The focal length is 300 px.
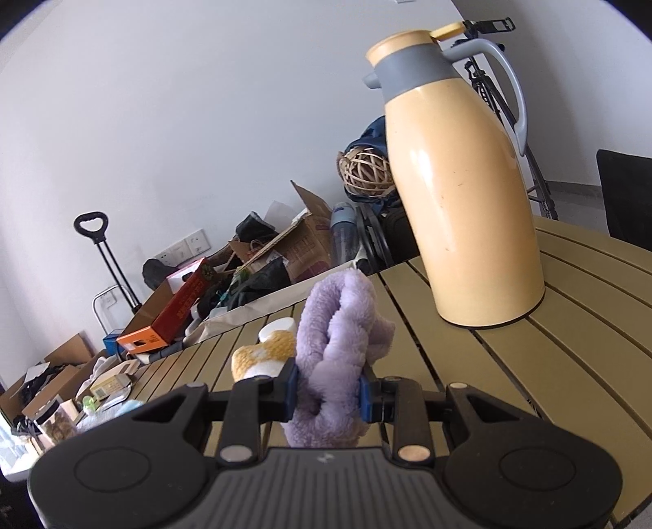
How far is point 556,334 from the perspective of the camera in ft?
0.738

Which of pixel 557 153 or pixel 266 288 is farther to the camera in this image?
pixel 557 153

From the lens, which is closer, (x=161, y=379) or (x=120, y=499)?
(x=120, y=499)

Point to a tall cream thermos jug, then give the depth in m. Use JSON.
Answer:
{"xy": [464, 204], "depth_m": 0.244}

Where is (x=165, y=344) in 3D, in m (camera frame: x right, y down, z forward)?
(-0.423, 0.135, 0.703)

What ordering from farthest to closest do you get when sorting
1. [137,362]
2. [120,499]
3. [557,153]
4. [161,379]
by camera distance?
[557,153] → [137,362] → [161,379] → [120,499]

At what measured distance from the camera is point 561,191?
192.3cm

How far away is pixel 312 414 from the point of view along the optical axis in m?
0.116

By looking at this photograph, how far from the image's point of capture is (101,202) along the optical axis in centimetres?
105.4

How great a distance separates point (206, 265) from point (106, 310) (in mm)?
800

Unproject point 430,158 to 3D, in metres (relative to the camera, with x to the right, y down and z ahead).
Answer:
(0.093, -0.120, 0.242)

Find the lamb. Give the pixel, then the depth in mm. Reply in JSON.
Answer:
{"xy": [261, 356], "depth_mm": 336}

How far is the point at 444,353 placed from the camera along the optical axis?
0.945ft

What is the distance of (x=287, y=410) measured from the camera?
9.5 centimetres

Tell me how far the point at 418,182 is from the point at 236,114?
101.7 cm

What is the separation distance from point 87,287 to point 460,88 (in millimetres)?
1656

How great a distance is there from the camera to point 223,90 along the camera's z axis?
93.8 centimetres

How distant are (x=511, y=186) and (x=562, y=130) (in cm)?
237.4

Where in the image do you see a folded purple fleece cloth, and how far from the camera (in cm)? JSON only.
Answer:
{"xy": [336, 346], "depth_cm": 12.3}

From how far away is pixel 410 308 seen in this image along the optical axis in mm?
403
